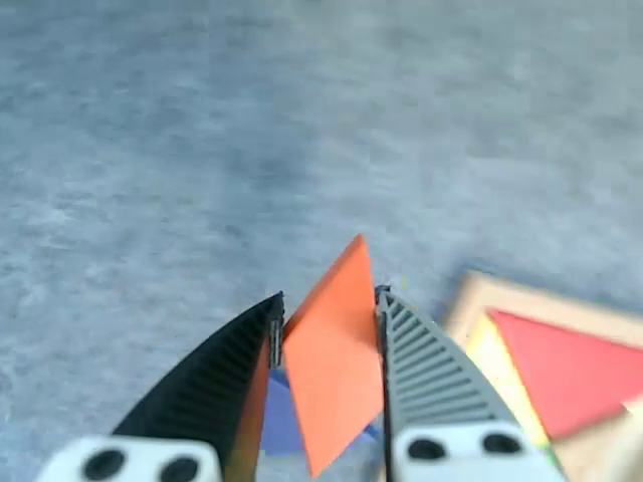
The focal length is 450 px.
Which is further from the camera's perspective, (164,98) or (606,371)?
(606,371)

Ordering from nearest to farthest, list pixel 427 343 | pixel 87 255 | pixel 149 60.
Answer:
pixel 427 343 → pixel 149 60 → pixel 87 255

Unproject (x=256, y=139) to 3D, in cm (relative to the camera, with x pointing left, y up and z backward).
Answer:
(2.2, 3.4, -15.2)

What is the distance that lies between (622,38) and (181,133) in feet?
0.476

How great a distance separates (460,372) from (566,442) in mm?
128

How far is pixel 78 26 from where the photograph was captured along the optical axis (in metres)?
0.140

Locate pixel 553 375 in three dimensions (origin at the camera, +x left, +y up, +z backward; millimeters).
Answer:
(-88, -52, -174)

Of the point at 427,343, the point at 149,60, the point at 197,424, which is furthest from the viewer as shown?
the point at 149,60

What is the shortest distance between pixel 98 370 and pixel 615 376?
0.663 feet

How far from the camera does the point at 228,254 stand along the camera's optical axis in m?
0.167

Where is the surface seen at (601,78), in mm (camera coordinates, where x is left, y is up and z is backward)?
(-90, 52, -147)

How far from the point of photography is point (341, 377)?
0.445 ft

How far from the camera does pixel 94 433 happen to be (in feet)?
0.631

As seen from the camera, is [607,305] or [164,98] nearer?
[164,98]

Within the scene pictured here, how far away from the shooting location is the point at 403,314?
11.9cm

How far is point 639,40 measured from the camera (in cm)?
14.3

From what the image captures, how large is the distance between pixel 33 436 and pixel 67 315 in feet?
0.207

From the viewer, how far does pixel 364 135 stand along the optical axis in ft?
0.499

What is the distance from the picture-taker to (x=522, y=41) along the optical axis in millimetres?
143

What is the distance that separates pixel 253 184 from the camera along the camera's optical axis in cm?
15.8

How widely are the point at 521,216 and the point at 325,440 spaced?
102 millimetres

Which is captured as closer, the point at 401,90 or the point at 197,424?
the point at 197,424

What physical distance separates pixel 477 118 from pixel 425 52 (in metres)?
0.028
